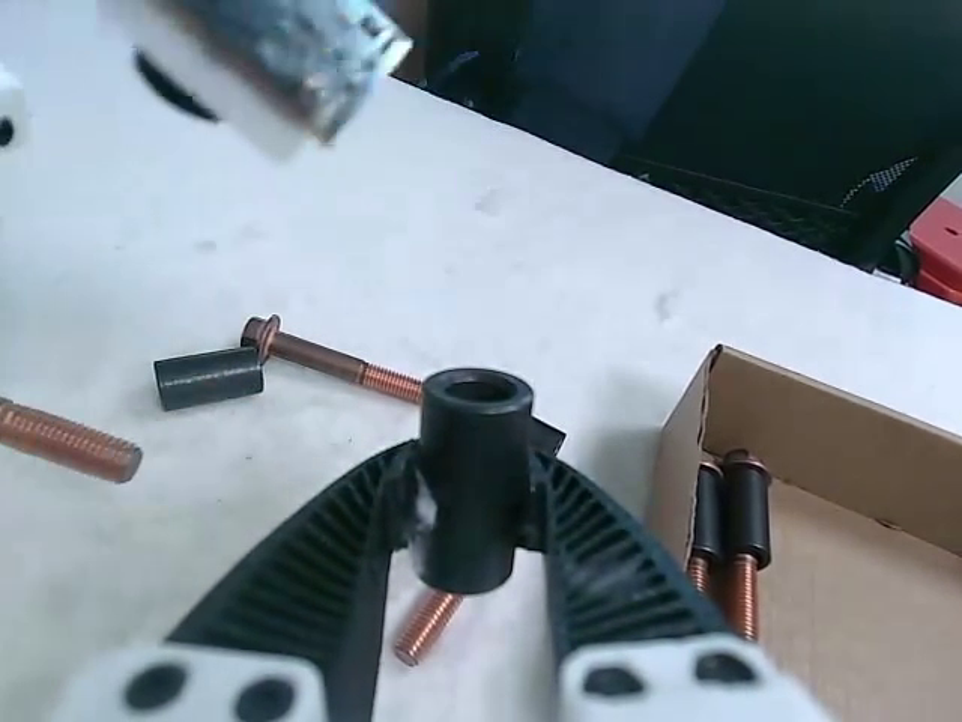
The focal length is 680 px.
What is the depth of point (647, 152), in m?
0.643
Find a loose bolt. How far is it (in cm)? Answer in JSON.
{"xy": [323, 358], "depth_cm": 26.1}
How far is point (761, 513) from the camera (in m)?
0.244
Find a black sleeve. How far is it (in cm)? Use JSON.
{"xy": [477, 436], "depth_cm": 11.6}
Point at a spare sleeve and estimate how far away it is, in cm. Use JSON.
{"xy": [208, 376], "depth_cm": 23.6}
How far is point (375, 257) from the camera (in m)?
0.318
